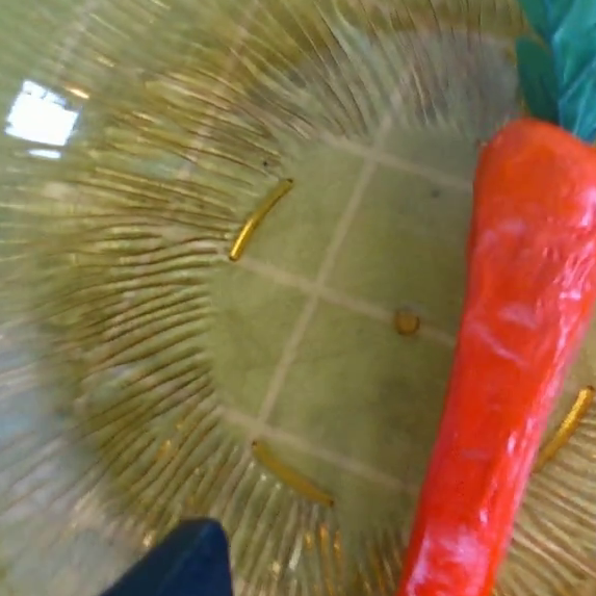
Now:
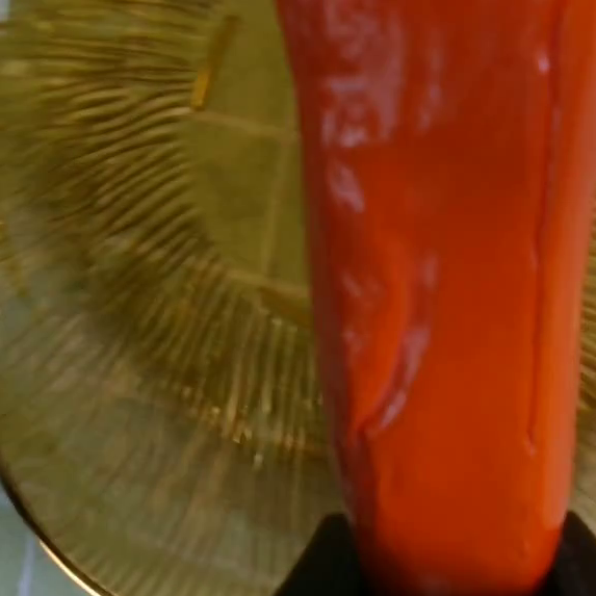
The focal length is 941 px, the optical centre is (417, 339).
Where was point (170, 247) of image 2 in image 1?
[173, 385]
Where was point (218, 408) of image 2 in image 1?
hidden
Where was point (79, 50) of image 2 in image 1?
[121, 183]
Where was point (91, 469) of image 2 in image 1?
out of view
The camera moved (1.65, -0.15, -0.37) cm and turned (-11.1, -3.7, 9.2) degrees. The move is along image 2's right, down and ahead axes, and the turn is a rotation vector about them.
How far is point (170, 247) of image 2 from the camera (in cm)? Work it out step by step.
In image 1: (173, 385)
Lens distortion: small
Without the rotation = (173, 385) rotated by (11.1, 3.7, -9.2) degrees = (231, 237)
Shift in x = 231 − 170 = 61 px
Pixels from centre = 231 − 417 = -186 px
Depth = (focal length × move right − pixels from centre × move ahead) ÷ shift = (941 × 1.65 − (-186) × (-0.37)) ÷ 61 = (1552.65 − 68.82) ÷ 61 = 1483.83 ÷ 61 = 24.3 cm
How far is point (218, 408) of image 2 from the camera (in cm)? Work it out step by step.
In image 1: hidden, so can't triangulate
Depth by eye ≈ 24.8 cm
